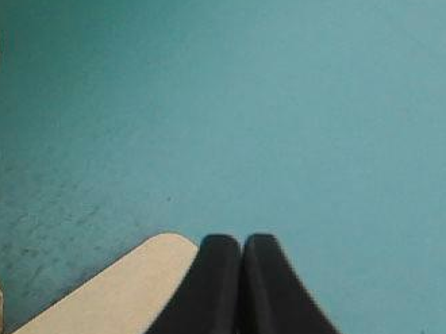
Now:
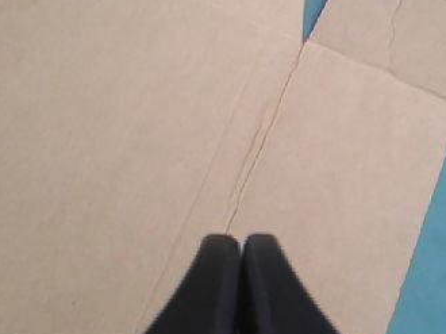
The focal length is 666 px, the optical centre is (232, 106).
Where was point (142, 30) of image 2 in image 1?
out of view
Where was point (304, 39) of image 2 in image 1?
out of view
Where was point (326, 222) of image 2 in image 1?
out of view
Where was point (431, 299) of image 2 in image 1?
out of view
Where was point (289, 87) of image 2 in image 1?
out of view
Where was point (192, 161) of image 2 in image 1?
out of view
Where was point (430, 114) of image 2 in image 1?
out of view
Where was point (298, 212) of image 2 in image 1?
out of view
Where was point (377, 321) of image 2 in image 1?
out of view
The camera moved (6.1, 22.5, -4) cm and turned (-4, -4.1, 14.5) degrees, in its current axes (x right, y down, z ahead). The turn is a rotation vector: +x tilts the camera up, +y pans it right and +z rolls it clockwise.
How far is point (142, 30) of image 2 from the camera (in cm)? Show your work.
Match in image 1: out of view, so can't triangulate
Estimated depth ≈ 38.0 cm
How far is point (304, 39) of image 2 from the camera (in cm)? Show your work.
Match in image 1: out of view, so can't triangulate
Estimated depth ≈ 39.1 cm
